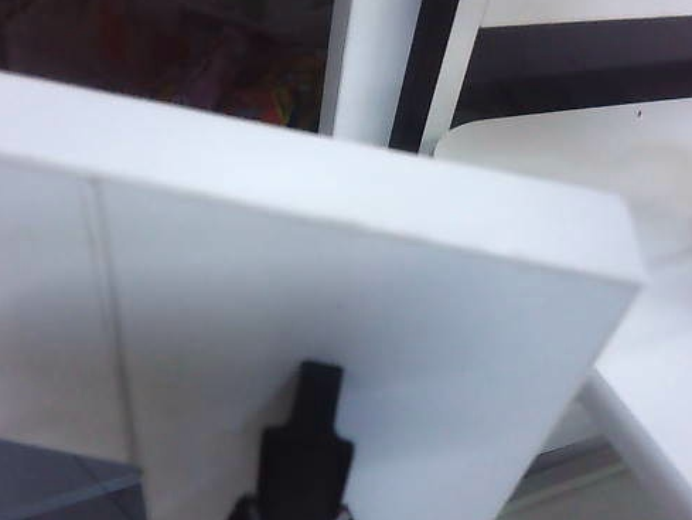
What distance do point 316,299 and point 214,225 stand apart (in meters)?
0.018

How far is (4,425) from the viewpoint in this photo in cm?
12.2

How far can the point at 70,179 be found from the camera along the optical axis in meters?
0.083

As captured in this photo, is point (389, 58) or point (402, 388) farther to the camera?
point (389, 58)

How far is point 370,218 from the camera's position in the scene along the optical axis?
0.273 ft

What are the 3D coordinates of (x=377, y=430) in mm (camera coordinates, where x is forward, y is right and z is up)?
(110, 5, -29)

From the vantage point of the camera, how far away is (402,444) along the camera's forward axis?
112 mm

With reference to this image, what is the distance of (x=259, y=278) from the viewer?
0.090m

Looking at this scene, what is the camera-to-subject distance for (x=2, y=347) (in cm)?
10.7

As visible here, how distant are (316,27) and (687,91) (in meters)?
0.386

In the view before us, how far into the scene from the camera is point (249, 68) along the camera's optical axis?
642 mm

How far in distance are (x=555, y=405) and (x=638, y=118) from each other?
0.972 ft

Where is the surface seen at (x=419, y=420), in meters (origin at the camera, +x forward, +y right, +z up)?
(0.107, 0.012, -0.027)

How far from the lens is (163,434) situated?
118 mm

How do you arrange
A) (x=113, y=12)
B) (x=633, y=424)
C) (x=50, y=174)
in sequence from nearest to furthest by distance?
(x=50, y=174) < (x=633, y=424) < (x=113, y=12)

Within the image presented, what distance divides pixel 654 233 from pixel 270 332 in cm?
22.9

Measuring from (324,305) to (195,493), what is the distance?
0.061 meters

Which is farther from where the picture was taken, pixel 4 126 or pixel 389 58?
pixel 389 58

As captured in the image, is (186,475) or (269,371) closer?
(269,371)

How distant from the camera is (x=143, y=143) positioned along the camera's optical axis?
0.284 feet

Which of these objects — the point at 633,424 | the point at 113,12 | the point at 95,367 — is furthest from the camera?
the point at 113,12

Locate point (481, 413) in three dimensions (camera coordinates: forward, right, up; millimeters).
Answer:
(104, 22, -25)

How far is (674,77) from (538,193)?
1.062 feet
